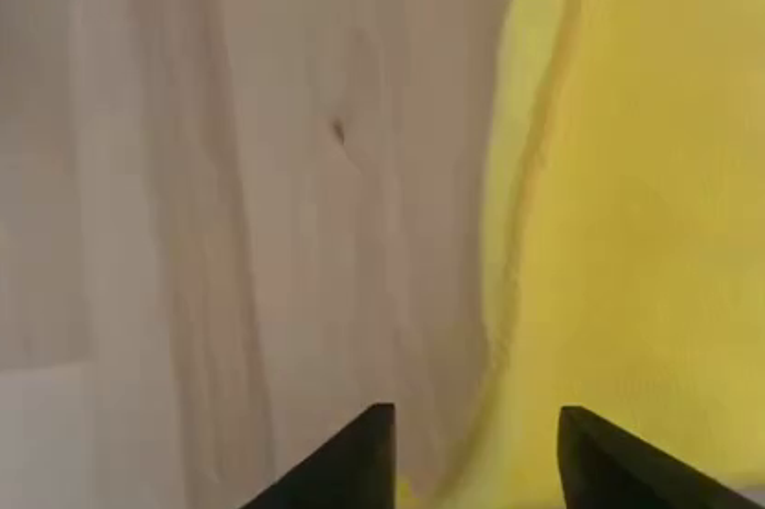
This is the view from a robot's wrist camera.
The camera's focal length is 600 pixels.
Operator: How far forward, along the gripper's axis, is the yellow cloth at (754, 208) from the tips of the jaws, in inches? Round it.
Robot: 3in
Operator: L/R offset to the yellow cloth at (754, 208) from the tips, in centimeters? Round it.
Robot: 8cm to the right
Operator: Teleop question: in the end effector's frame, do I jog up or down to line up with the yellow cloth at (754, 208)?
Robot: up
